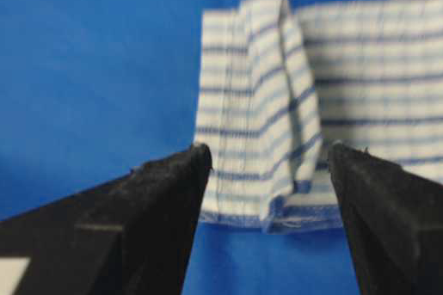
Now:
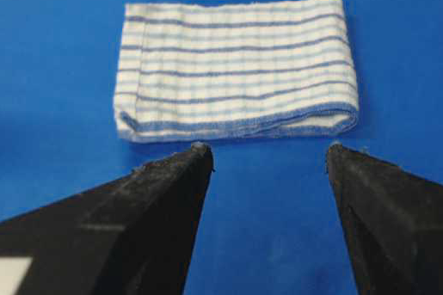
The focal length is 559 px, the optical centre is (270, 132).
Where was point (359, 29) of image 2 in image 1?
out of view
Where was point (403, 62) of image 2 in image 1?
out of view
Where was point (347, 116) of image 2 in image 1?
out of view
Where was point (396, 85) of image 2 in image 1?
out of view
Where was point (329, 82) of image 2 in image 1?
out of view
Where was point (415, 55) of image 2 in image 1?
out of view
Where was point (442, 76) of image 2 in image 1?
out of view
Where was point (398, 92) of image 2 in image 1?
out of view
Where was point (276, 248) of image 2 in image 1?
out of view
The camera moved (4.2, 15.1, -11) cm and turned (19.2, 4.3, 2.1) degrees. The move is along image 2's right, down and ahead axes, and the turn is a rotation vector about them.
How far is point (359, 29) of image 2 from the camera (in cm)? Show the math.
Match in image 1: out of view, so can't triangulate
Depth by eye ~ 47.2 cm
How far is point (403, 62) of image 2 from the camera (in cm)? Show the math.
Match in image 1: out of view, so can't triangulate
Depth by eye ~ 44.6 cm
